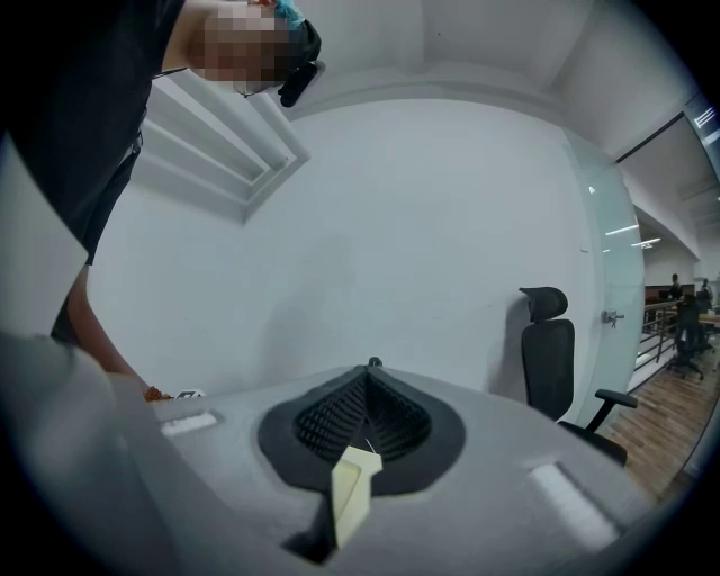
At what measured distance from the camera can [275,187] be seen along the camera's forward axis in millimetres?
1100

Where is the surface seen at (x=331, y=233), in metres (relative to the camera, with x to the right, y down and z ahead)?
(-0.183, -0.300, 0.974)

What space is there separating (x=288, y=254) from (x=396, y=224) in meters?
0.69

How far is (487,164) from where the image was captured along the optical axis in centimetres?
80.1

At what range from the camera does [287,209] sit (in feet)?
3.46

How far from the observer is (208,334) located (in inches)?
33.85

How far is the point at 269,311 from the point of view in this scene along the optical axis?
1029mm

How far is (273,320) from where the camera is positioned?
1.02 m

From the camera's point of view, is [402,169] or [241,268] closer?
[402,169]

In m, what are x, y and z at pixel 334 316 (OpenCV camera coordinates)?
(-0.154, 0.183, 0.934)

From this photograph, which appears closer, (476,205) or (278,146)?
(476,205)

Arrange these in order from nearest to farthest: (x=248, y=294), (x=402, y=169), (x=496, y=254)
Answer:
(x=496, y=254), (x=402, y=169), (x=248, y=294)

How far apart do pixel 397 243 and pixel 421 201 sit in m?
0.28

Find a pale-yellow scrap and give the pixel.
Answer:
(351,489)

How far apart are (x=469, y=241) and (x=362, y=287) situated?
63.4 centimetres

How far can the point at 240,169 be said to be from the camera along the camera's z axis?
1.04 metres

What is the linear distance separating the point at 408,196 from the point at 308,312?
35.05 inches

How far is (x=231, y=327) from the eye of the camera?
1071mm
